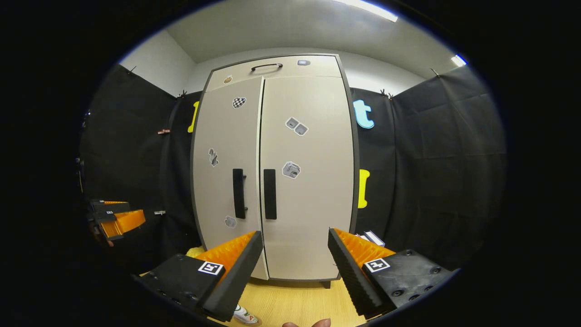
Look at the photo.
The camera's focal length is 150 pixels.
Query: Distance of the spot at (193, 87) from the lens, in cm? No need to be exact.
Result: 88 cm
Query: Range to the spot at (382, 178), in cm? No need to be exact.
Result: 93 cm
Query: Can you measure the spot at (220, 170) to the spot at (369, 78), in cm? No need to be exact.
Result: 148 cm
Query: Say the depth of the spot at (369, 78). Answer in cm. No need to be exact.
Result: 98 cm
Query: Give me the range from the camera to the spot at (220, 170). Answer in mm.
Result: 344 mm
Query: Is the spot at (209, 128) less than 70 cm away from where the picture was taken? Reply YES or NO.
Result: YES
